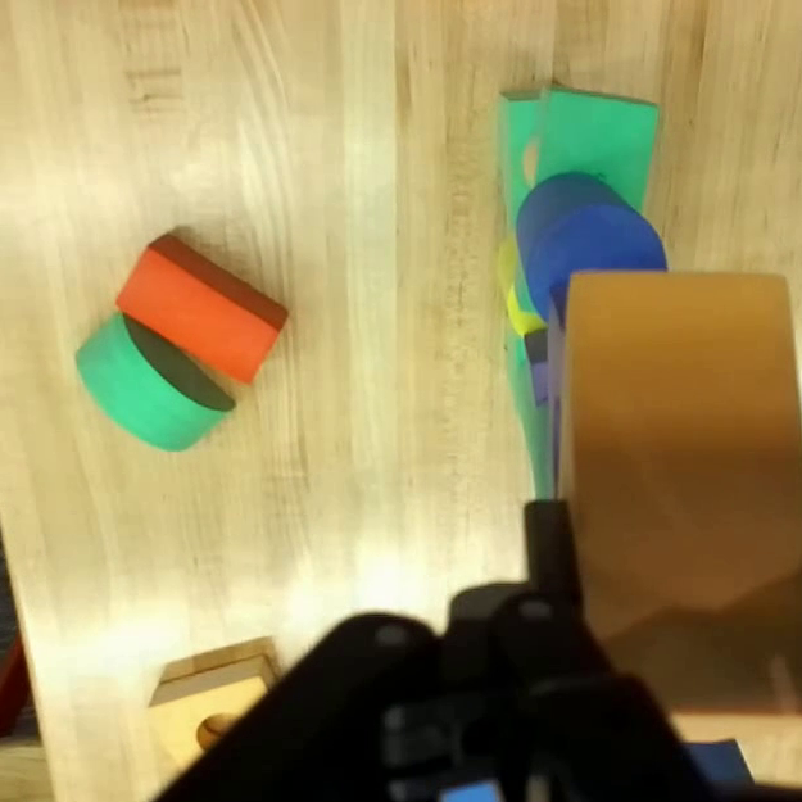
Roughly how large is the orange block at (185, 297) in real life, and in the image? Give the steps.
Physical span ≈ 7.5 cm
Opposite edges: (135, 265), (268, 350)
Apparent span = √((268 - 135)² + (350 - 265)²) = 158 px
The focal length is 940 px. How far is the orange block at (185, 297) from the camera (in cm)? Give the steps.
Distance from the camera = focal length × physical span / apparent span = 940 × 7.5 / 158 = 44.6 cm
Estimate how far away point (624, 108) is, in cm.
30.7
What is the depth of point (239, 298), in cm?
48.3
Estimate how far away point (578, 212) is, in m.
0.25
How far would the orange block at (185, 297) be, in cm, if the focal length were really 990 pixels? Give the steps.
Distance from the camera = focal length × physical span / apparent span = 990 × 7.5 / 158 = 47.0 cm
